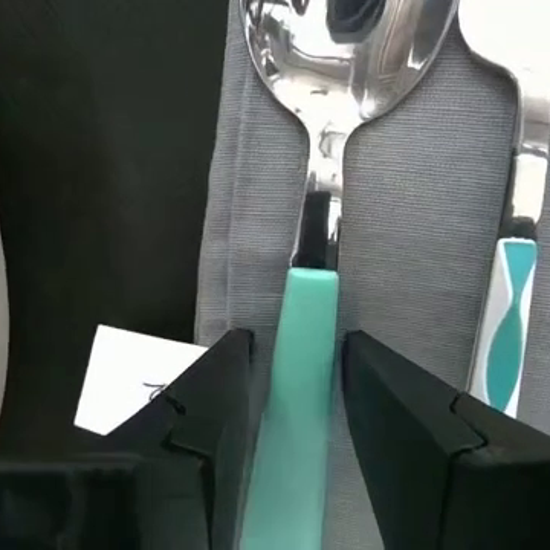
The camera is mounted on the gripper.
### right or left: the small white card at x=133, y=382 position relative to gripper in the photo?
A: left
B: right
A

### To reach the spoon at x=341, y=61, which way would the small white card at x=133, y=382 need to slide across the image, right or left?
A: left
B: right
B

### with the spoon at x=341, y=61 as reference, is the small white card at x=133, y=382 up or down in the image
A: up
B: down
B

